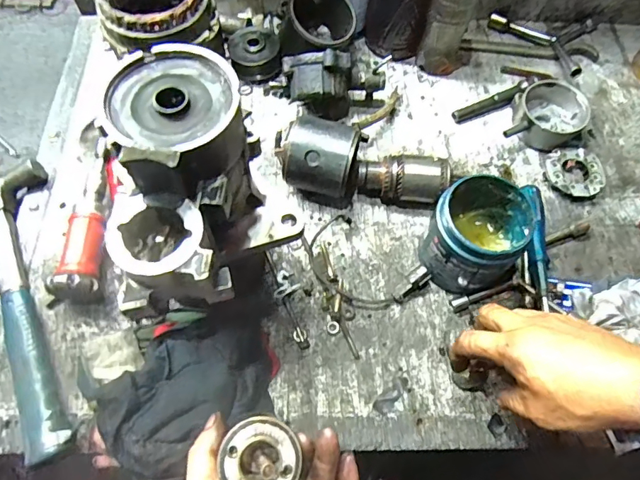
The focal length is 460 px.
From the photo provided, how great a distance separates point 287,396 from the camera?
0.452 meters

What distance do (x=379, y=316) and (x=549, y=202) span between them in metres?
0.257

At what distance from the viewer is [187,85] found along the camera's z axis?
0.954ft

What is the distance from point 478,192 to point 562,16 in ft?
1.287

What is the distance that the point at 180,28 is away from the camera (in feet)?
1.706

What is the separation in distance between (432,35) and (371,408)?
17.97 inches

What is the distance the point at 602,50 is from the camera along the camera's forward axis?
667 millimetres

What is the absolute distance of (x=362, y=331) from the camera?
48.2cm

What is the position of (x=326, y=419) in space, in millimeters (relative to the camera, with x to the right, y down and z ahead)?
(6, 173, 445)

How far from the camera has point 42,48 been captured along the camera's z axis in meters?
0.695

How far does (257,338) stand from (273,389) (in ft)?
0.170

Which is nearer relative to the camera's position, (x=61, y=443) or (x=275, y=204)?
(x=61, y=443)

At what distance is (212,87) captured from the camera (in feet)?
0.953

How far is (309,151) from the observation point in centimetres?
48.7

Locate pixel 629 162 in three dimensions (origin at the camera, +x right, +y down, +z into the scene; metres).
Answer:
(0.396, -0.099, 0.591)

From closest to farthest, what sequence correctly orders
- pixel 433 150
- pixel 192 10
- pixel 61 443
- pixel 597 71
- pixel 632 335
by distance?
pixel 61 443 → pixel 632 335 → pixel 192 10 → pixel 433 150 → pixel 597 71

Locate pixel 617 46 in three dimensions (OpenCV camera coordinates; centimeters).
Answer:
(43.6, -28.4, 67.9)

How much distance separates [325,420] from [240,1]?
0.567 metres

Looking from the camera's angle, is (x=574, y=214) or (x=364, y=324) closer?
(x=364, y=324)

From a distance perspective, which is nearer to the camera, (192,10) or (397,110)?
(192,10)

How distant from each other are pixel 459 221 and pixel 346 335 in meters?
0.177

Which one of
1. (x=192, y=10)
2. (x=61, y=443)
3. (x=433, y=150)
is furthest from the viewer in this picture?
(x=433, y=150)

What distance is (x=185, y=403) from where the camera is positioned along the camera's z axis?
409 millimetres
